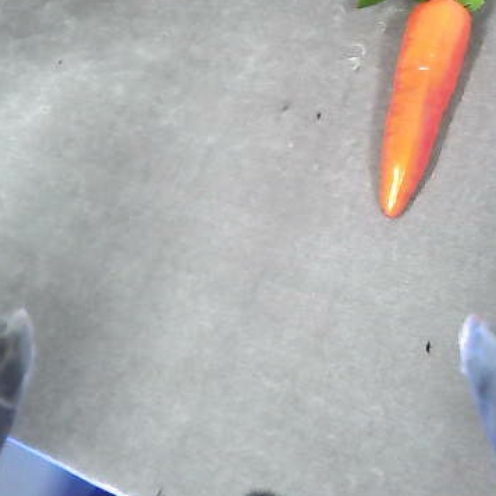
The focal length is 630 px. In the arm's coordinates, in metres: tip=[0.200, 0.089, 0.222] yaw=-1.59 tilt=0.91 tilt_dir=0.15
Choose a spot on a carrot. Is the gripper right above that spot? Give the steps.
Carrot: pixel (425, 95)
Going straight down, the gripper lands at: (334, 474)
Gap right in the image: about 0.067 m
Gap up in the image: about 0.199 m
Image right, in the arm's axes = (cos(yaw), sin(yaw)) = (cos(-1.59), sin(-1.59)) = (-0.019, -1.000)
Image up, in the arm's axes = (-sin(yaw), cos(yaw)) = (1.000, -0.019)
Move = gap right * image right + gap up * image up = 0.067 * (-0.019, -1.000) + 0.199 * (1.000, -0.019) = (0.198, -0.071) m
New position = tip + move = (0.200, 0.089) + (0.198, -0.071) = (0.398, 0.018) m
Length of the move = sqrt(0.198^2 + (-0.071)^2) = 0.210 m
Lined up (within 0.02 m)? 0.210 >= 0.02, so no
